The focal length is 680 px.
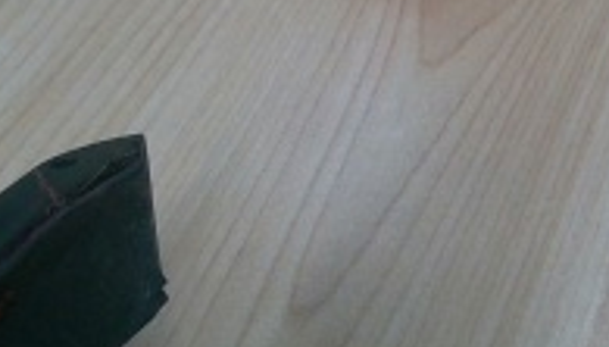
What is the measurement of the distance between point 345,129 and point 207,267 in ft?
0.122

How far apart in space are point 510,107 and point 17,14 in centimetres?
12.2

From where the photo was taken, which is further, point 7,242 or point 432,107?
point 432,107

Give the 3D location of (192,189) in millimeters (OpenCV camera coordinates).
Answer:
(-21, 3, 136)

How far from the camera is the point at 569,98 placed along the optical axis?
0.128 m

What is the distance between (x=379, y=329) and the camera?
0.112 meters

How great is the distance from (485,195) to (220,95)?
6.1 centimetres

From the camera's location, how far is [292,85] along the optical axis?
5.70 inches

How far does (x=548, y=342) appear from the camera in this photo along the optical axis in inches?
4.13

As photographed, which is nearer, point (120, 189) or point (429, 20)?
point (120, 189)

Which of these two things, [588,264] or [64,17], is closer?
[588,264]

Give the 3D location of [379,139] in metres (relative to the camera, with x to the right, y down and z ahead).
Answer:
(0.015, -0.007, 0.133)

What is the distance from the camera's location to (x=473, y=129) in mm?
129

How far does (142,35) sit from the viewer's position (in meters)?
0.162

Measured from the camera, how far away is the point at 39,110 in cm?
15.6

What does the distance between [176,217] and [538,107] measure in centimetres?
7.3

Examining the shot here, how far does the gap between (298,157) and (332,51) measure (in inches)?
1.10

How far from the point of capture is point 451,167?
12.6 cm

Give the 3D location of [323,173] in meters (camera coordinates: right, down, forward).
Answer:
(0.004, 0.000, 0.131)

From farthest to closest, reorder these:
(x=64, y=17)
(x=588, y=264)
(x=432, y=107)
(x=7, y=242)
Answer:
(x=64, y=17)
(x=432, y=107)
(x=588, y=264)
(x=7, y=242)

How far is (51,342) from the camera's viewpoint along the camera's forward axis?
75mm

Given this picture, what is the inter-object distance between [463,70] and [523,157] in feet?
0.081

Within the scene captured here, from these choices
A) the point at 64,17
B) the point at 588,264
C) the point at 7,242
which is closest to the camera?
the point at 7,242
